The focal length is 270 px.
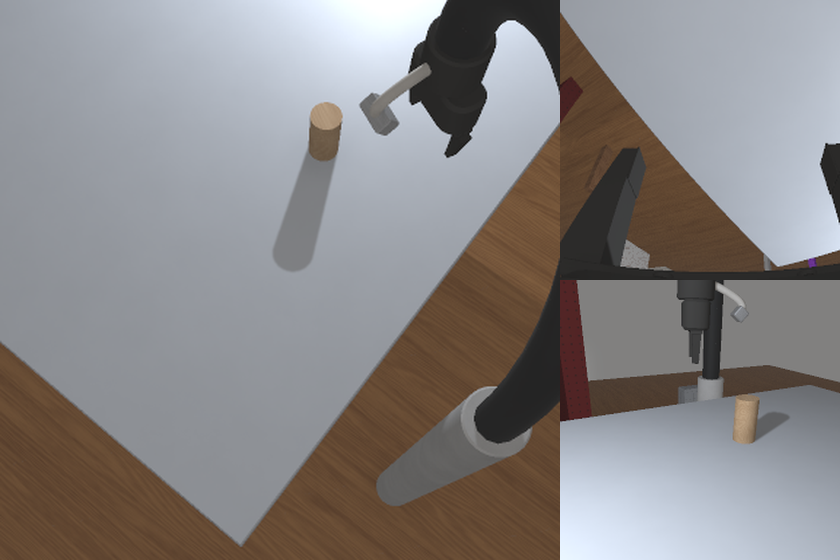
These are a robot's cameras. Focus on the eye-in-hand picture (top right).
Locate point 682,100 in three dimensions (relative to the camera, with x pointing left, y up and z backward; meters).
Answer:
(0.017, 0.038, -0.261)

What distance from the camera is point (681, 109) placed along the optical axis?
0.879 feet

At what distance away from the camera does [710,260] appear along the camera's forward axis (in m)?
2.601

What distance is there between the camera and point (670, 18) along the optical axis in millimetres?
207

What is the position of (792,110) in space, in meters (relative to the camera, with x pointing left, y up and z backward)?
(-0.093, 0.030, -0.258)

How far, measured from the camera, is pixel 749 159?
308 mm

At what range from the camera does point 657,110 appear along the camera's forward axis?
0.890 feet

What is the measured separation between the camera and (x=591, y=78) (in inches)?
50.74

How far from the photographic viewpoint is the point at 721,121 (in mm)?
274

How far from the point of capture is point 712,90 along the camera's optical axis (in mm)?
251

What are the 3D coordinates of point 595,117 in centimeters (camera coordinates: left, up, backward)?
(59.6, 12.6, -145.5)

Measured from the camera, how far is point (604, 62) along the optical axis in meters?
0.238
